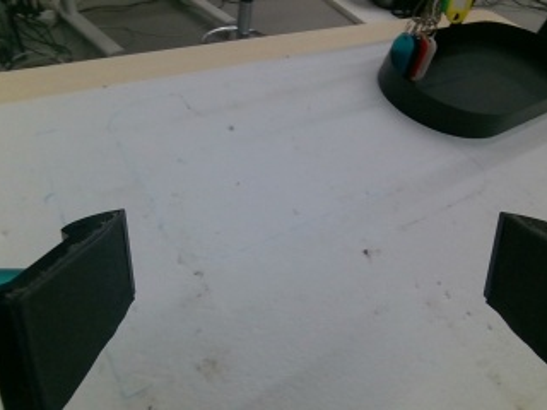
Q1. What's the camera depth reading for the surface at x=72, y=94 (centimetres)?
A1. 32.2 centimeters.

Q2. Find the depth of the surface at x=527, y=195. Measure in centimetres.
A2. 32.8 centimeters.

Q3. What depth would a depth sensor at the camera report for the surface at x=296, y=332 (centimetres)?
A3. 21.5 centimeters.

Q4. How far away does the surface at x=450, y=222 sit from the point where this was shot (centimetres)?
A4. 29.1 centimeters.

Q5. What's the 3D distance the surface at x=77, y=158 to the surface at x=527, y=195 (centimetres)?
A5. 37.7 centimeters.

Q6. In this picture, how far from the camera is the surface at x=77, y=158 (centimetres)?
A6. 27.6 centimeters.

